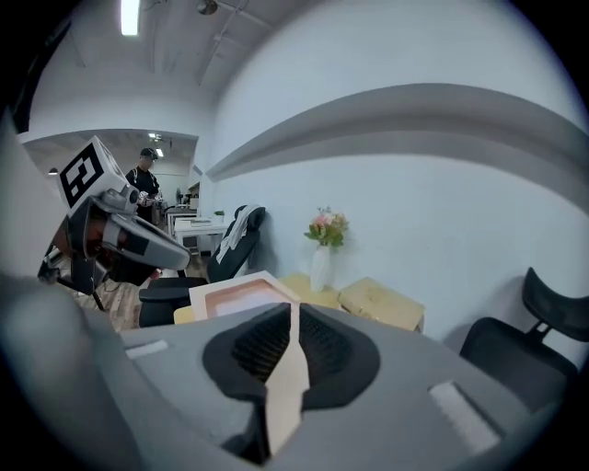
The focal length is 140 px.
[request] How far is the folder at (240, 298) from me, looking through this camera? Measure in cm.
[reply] 49 centimetres
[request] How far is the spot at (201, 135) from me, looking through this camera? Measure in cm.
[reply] 190 centimetres
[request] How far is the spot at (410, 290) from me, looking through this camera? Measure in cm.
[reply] 40 centimetres
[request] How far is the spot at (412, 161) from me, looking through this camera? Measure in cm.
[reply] 37 centimetres
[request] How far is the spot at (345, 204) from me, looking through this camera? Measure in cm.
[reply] 57 centimetres
